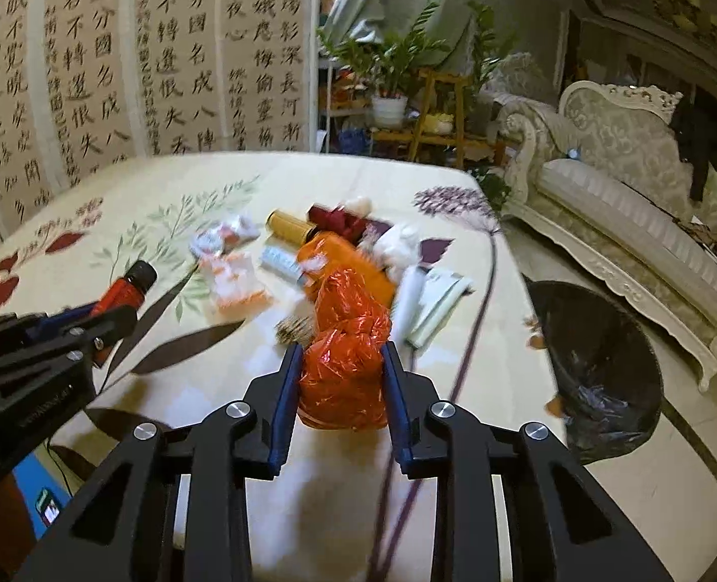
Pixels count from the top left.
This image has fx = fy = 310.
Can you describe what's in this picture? A gripper holds a crumpled orange-red bundle over a table with a plant-patterned cover and a pile of small items, with a sofa, potted plants and hanging Chinese calligraphy around it.
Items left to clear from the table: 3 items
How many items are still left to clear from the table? There are 3 items left to clear.
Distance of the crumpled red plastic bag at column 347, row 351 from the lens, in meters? 0.114 metres
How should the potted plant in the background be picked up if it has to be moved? By the pot, keeping it upright.
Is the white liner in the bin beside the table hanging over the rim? The bin's liner is black, not white.
